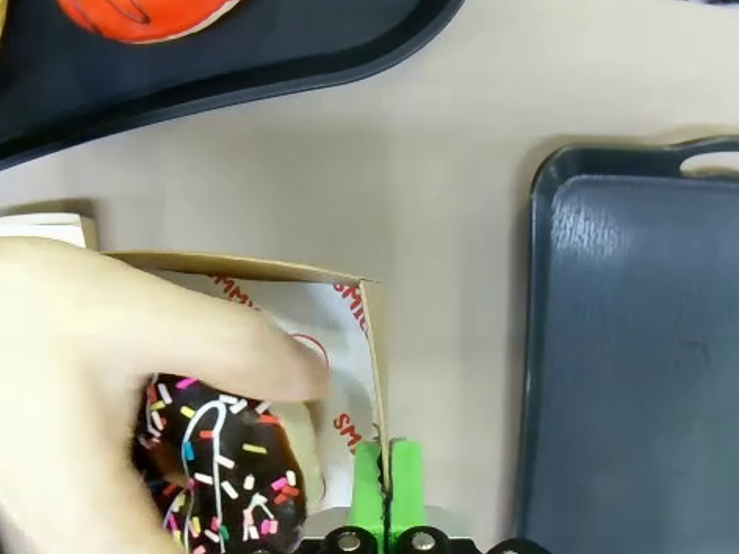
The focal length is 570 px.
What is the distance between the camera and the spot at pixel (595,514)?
39 cm.
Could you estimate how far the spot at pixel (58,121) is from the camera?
34 cm.
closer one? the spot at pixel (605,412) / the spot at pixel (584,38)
The spot at pixel (584,38).
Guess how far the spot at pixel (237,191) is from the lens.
35 cm.
